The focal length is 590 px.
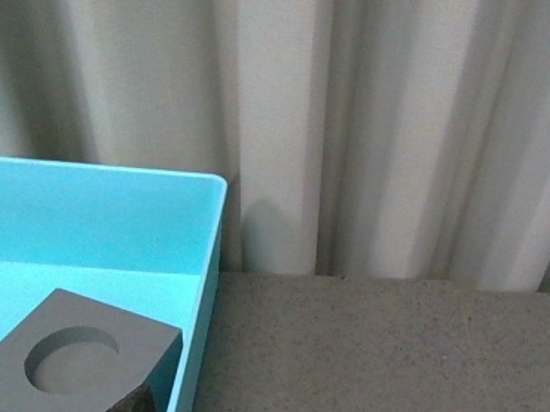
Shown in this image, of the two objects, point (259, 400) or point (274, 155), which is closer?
point (259, 400)

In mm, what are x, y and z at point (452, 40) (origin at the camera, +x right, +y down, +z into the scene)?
(126, -116, 419)

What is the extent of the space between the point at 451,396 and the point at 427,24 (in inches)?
10.73

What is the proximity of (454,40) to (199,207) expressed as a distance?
230mm

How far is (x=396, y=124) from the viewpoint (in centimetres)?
47.3

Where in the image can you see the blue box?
(195, 353)

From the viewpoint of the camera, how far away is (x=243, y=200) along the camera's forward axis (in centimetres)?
51.3

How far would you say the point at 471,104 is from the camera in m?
0.48

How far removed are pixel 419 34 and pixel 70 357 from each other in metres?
0.32

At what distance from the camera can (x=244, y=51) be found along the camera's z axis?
437 mm

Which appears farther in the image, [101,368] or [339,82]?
[339,82]

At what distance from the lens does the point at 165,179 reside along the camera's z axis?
0.47 m

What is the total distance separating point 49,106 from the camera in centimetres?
50.8

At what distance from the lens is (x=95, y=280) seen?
51.5 centimetres

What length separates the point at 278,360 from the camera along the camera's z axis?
1.481 ft

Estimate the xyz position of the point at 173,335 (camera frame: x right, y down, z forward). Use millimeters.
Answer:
(-61, 79, 361)

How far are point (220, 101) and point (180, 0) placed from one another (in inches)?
3.36

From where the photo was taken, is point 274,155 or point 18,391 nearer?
point 18,391
